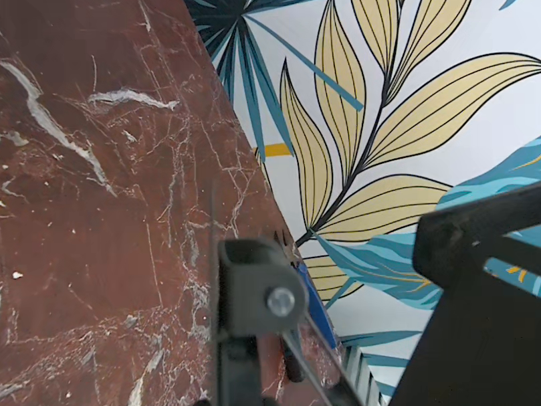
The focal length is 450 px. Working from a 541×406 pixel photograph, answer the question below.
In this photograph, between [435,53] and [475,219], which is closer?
[475,219]

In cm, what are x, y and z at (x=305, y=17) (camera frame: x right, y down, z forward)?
(4.3, -22.1, 55.8)

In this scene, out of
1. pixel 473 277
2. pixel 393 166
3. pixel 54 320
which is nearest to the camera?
pixel 473 277

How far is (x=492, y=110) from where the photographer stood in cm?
52.6

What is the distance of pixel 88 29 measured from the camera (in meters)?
0.362

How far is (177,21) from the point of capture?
51.1 cm

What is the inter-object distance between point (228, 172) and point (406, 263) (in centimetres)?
27.1

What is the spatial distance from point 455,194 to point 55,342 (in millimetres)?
474

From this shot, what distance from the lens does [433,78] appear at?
21.04 inches

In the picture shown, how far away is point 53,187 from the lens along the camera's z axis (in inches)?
11.07

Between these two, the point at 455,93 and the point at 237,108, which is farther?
the point at 237,108

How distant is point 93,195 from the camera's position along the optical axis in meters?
0.311

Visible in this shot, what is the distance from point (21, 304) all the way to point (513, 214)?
23.4 cm

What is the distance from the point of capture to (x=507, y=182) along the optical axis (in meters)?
0.546

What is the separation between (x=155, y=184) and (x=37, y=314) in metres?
0.154

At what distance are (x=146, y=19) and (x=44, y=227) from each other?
267mm

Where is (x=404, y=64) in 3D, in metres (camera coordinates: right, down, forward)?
(0.157, -0.156, 0.540)

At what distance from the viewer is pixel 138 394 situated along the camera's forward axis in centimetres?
29.4

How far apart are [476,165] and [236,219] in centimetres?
29.2

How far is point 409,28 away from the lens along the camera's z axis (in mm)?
527

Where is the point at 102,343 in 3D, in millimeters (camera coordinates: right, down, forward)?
(-105, 81, 280)

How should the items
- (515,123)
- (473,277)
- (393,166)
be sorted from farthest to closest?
(393,166) > (515,123) > (473,277)

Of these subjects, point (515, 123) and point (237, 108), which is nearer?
point (515, 123)
